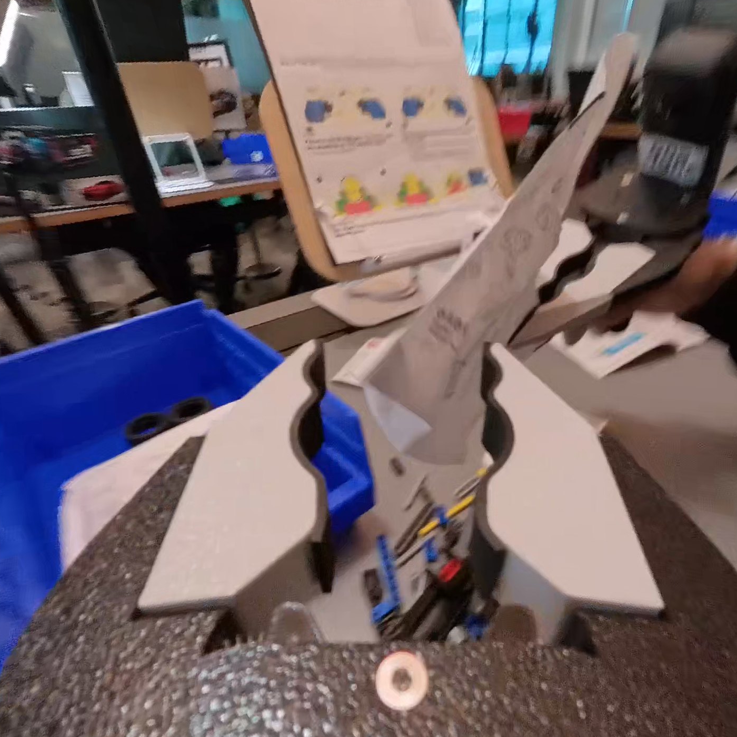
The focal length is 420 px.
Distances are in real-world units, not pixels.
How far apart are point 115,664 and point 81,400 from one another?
449 millimetres

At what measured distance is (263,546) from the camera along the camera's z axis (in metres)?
0.07

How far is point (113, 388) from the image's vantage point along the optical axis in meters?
0.45

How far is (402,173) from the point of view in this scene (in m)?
0.56

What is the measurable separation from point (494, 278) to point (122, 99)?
0.77m

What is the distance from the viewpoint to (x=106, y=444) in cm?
44.7

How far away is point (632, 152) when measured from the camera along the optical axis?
132.68 inches

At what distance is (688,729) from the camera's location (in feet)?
0.14

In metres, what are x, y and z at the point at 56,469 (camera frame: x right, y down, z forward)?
(-0.288, 0.096, 0.421)

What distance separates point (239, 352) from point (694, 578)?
0.40 metres

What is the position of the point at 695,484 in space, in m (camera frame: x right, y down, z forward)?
(0.273, 0.096, 0.323)

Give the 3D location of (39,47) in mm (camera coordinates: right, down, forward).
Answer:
(-2087, -2064, 3064)

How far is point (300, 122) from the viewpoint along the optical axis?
50.9 cm

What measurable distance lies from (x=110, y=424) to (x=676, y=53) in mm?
530

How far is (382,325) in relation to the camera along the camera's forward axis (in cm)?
61.4

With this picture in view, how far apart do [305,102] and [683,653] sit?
22.92 inches

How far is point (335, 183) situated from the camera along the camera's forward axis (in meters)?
0.52
